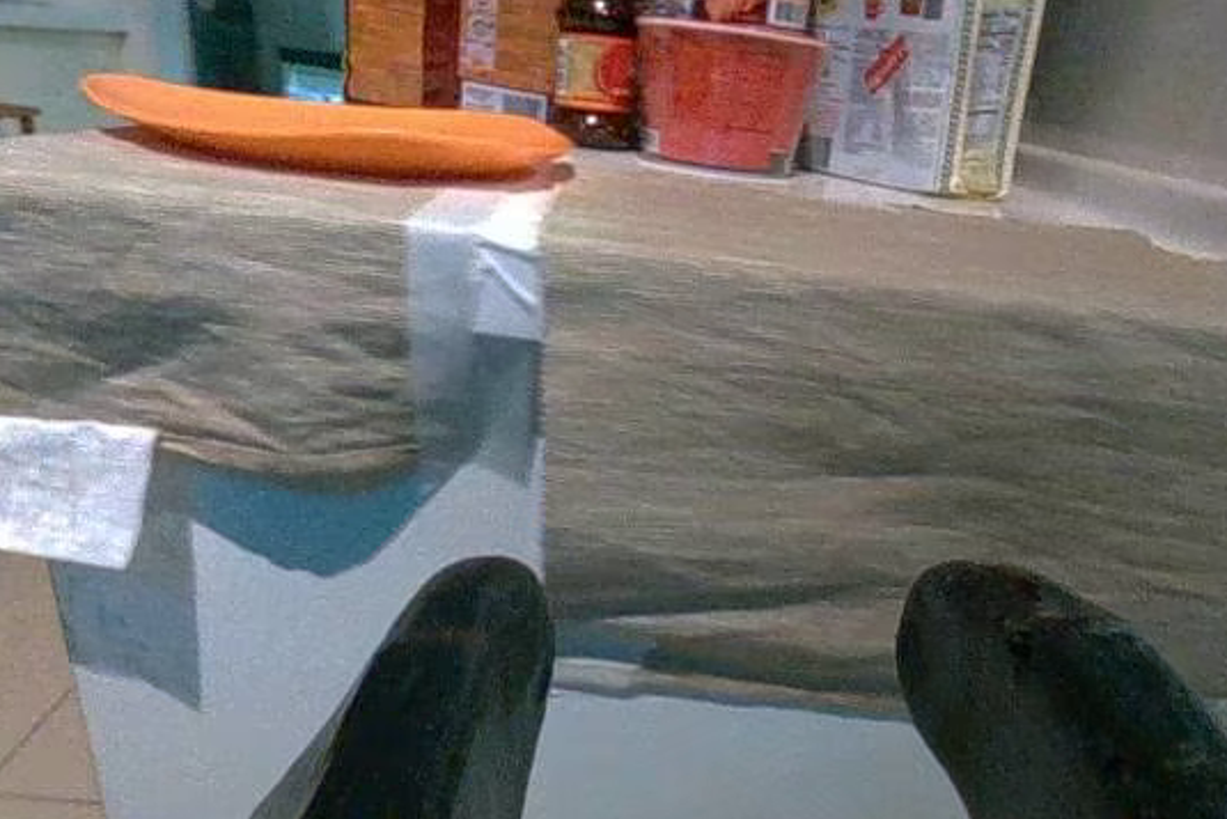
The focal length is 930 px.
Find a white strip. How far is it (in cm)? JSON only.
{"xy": [56, 487], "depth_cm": 33.6}
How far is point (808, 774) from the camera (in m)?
0.424
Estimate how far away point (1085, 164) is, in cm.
62.8
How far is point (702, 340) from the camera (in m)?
0.316
